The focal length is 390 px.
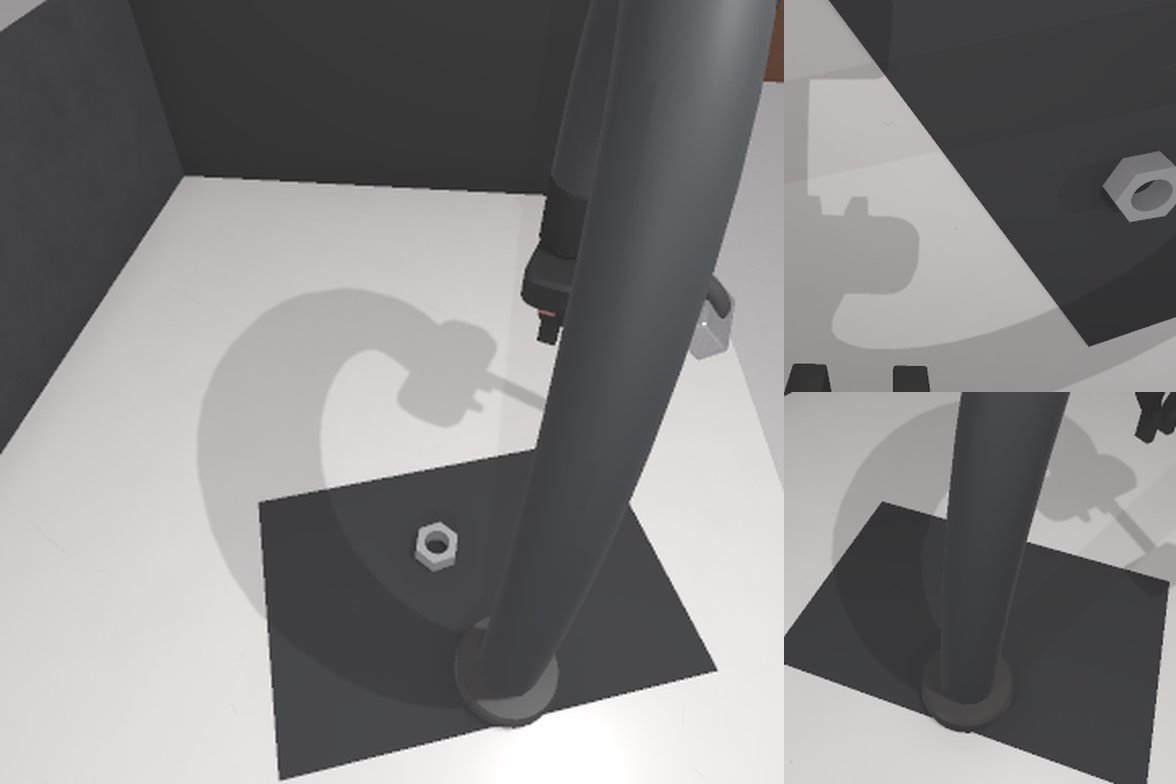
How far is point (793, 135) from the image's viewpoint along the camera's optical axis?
0.769 feet

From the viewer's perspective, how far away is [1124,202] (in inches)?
11.01

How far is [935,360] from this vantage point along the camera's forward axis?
39.6 centimetres

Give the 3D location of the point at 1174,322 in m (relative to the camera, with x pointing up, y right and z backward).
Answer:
(-0.121, 0.176, -0.402)

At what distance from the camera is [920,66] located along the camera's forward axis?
22.6 cm

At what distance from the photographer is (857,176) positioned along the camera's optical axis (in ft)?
0.85

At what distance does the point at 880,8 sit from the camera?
0.20m

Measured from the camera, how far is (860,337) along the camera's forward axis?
1.175 feet

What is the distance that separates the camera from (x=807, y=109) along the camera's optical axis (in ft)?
0.74

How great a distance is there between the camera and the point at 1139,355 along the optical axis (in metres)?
0.43
